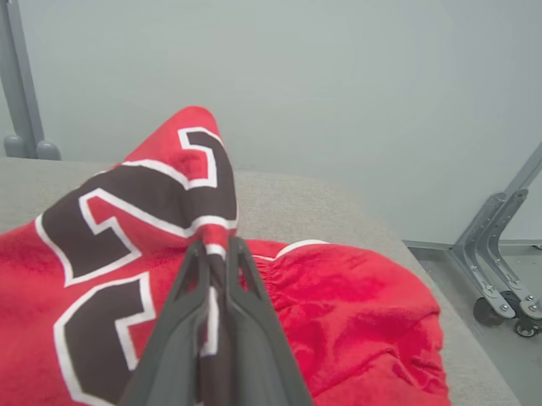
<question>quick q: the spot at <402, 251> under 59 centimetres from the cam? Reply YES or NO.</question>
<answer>YES.</answer>
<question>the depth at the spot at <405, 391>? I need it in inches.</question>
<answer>6.7 inches.</answer>
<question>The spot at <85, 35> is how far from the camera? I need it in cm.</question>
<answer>50.0 centimetres.</answer>
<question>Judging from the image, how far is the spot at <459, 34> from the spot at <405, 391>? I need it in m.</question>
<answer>0.637 metres.</answer>
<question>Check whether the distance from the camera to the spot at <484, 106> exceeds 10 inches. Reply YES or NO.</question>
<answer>YES.</answer>
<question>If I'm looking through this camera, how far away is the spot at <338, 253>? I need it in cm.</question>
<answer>23.4 centimetres.</answer>
